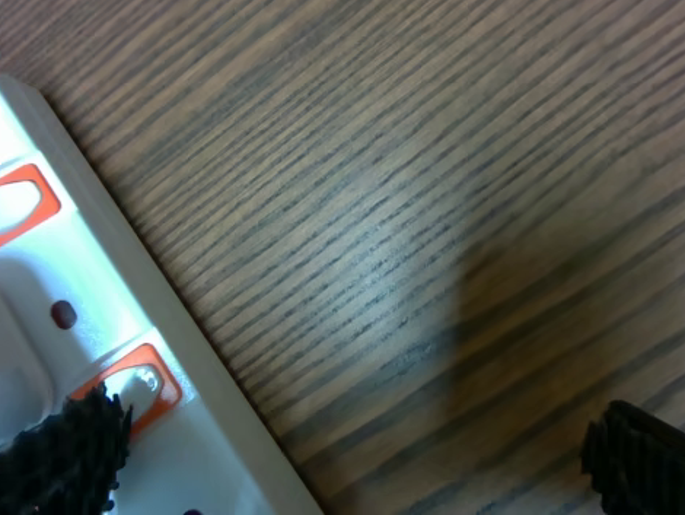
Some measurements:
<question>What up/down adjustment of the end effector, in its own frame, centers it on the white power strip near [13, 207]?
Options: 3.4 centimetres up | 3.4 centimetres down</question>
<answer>3.4 centimetres up</answer>
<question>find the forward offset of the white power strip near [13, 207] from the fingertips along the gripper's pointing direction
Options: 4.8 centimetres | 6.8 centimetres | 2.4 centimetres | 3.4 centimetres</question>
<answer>3.4 centimetres</answer>
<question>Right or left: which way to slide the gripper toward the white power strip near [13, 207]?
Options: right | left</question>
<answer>left</answer>
